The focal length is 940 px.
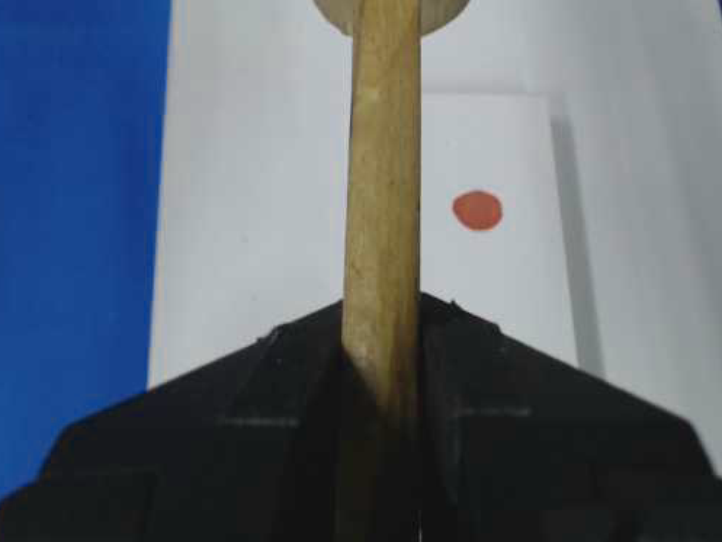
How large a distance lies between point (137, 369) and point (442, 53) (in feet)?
0.542

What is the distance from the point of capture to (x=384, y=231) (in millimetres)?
131

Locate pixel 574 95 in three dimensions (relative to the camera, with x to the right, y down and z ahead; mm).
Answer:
(82, -67, 358)

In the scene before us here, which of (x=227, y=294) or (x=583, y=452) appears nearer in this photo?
(x=583, y=452)

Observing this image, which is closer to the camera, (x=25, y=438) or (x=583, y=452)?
(x=583, y=452)

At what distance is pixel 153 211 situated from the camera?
33.9 centimetres

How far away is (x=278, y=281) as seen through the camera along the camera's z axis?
0.326 m

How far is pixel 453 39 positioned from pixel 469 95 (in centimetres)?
3.6

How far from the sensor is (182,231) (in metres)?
0.333

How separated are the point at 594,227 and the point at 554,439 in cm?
26.1

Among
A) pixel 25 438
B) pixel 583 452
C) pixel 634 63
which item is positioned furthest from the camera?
pixel 634 63

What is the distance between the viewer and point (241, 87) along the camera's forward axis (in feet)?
1.172

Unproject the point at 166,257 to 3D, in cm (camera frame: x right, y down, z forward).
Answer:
(-6.7, -0.5, 32.9)

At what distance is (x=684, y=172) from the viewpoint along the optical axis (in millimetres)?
345

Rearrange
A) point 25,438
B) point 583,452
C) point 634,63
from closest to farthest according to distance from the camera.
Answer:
1. point 583,452
2. point 25,438
3. point 634,63

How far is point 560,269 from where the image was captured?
1.030 feet

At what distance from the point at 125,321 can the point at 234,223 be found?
0.165ft

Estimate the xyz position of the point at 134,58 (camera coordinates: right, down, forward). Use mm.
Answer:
(-87, -82, 366)

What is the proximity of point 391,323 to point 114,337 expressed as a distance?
212 mm

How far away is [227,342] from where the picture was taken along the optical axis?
317 mm

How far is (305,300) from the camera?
0.323 metres

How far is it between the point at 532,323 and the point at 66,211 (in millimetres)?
168
